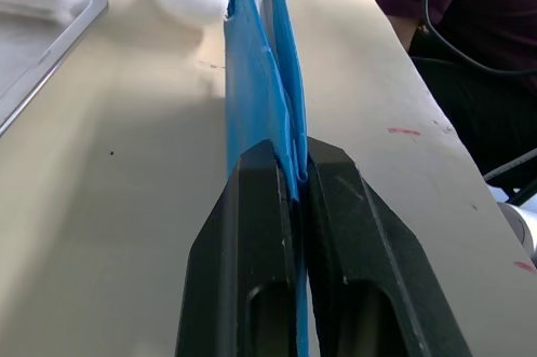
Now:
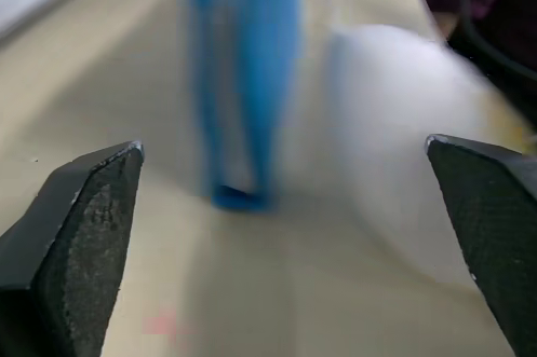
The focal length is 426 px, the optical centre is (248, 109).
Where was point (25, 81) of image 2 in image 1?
[11, 196]
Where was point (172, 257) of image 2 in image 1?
out of view
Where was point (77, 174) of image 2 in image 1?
on the gripper
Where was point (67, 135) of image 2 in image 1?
[69, 262]
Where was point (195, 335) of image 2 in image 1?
out of view
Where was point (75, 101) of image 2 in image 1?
[71, 215]
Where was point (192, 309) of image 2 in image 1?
out of view
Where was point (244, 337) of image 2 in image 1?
out of view
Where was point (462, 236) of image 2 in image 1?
on the gripper
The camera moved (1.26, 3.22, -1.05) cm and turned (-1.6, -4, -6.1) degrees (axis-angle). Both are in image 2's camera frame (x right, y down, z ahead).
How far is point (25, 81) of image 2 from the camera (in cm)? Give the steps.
Same point in image 1: (11, 196)
Lens distortion: small
Without the rotation = (11, 196) rotated by (1.6, 4, 6.1) degrees = (43, 158)
Parallax in y = 158 - 81 = 77 px
Pixels from centre = 158 - 109 = 49 px
Depth = (focal length * move down - pixels from centre * move ahead) / parallax = (426 * 3.22 - 49 * (-1.05)) / 77 = (1371.72 - (-51.45)) / 77 = 1423.17 / 77 = 18.5 cm
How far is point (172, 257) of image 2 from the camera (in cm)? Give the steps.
Same point in image 1: out of view, so can't triangulate
Depth: about 12.7 cm
